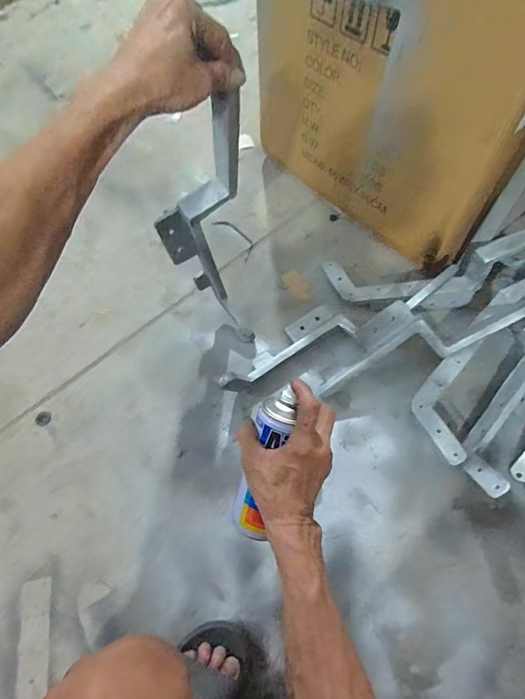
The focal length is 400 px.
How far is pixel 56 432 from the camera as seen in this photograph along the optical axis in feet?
2.403

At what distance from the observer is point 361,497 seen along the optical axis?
67.3 cm

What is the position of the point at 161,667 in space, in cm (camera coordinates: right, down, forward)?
(-6.2, 19.6, 24.7)

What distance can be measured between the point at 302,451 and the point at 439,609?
1.346 feet

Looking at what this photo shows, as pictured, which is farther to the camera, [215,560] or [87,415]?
[87,415]

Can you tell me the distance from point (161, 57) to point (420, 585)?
0.732 m

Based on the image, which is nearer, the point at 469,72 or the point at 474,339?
the point at 469,72

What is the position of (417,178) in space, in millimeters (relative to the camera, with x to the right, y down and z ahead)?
(288, -318, 746)

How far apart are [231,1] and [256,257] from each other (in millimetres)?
1240

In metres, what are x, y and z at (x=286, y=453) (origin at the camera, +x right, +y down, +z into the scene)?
(0.024, 0.105, 0.402)

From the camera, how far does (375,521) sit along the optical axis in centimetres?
65.2

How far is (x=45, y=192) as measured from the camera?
0.275m

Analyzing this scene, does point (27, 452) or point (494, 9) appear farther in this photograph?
point (27, 452)

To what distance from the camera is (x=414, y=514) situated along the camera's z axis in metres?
0.653

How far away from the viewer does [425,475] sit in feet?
2.218

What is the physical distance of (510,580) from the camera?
61.2 cm

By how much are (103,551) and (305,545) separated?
426 millimetres

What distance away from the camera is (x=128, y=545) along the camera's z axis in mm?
652

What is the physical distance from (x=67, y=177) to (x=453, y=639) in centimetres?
74.0

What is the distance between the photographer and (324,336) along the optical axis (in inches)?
31.93

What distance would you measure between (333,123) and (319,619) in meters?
0.861

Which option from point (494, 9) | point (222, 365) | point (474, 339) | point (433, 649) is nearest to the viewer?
point (494, 9)

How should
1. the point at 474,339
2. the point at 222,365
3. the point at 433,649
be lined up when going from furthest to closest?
the point at 222,365 → the point at 474,339 → the point at 433,649
